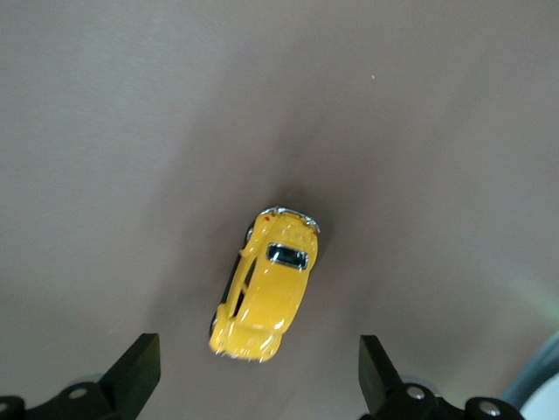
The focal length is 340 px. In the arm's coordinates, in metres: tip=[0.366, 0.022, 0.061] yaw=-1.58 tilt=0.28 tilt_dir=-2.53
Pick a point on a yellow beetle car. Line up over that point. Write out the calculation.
Yellow beetle car: at (265, 290)
Where the gripper would land: (253, 299)
Offset right in the picture ≈ 0.007 m
Offset up in the picture ≈ 0.005 m
Picture right, in the arm's axes = (cos(yaw), sin(yaw)) = (cos(-1.58), sin(-1.58)) = (-0.009, -1.000)
Picture up, in the arm's axes = (-sin(yaw), cos(yaw)) = (1.000, -0.009)
Move = offset right * picture right + offset up * picture up = 0.007 * (-0.009, -1.000) + 0.005 * (1.000, -0.009) = (0.005, -0.007) m
New position = tip + move = (0.366, 0.022) + (0.005, -0.007) = (0.371, 0.015) m
Distance to move = sqrt(0.005^2 + (-0.007)^2) = 0.009 m
Lined up before moving (within 0.02 m)? 0.009 < 0.02, so yes
